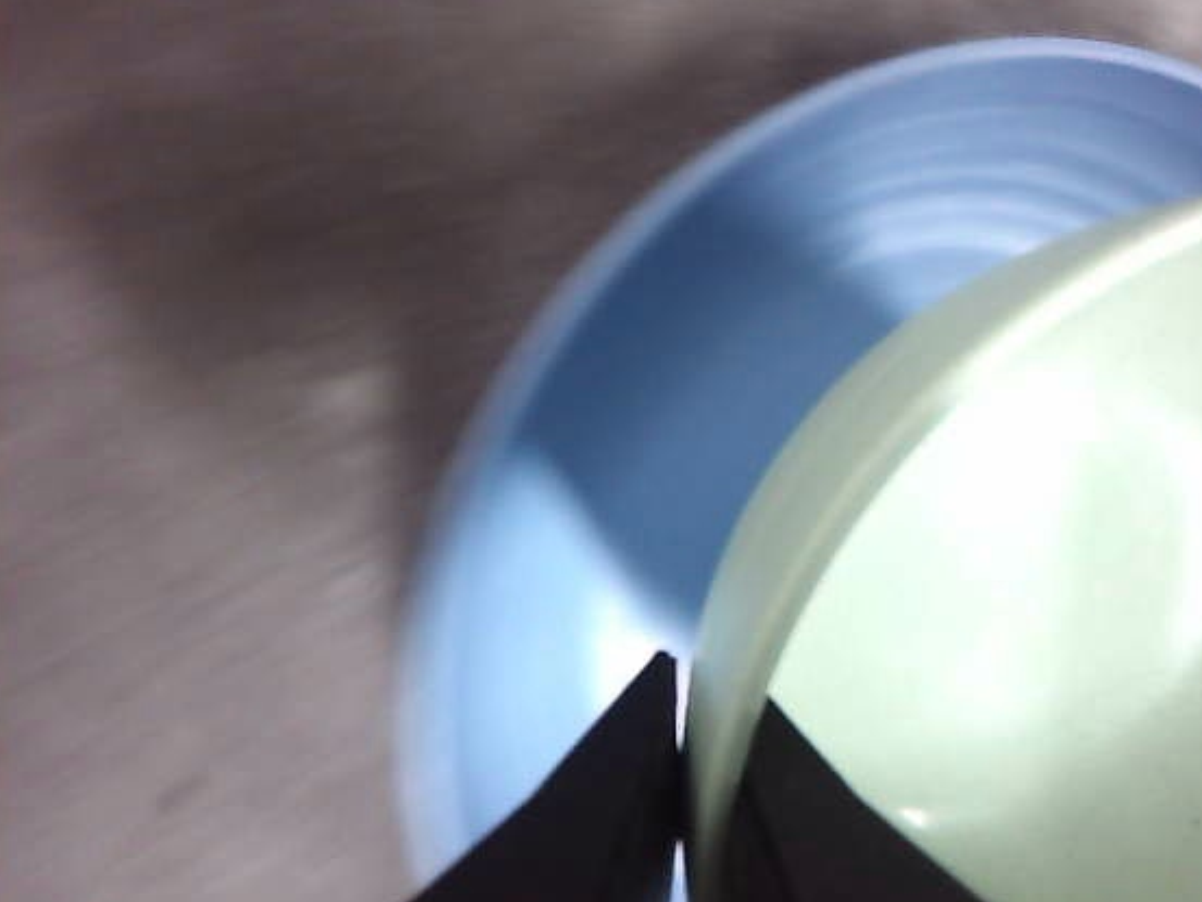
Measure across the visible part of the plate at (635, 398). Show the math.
Real size ≈ 16.0 cm
Edge pixels: (403, 645), (1150, 55)
Size in the image = √((1150 − 403)² + (645 − 55)²) = 952 px
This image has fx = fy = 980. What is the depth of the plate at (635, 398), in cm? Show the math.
Distance = focal length × real size / size in the image = 980 × 16.0 / 952 = 16.5 cm
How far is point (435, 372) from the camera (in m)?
0.162
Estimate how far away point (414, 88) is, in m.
0.154
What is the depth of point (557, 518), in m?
0.163
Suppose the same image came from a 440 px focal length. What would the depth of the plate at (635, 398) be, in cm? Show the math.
Distance = focal length × real size / size in the image = 440 × 16.0 / 952 = 7.4 cm
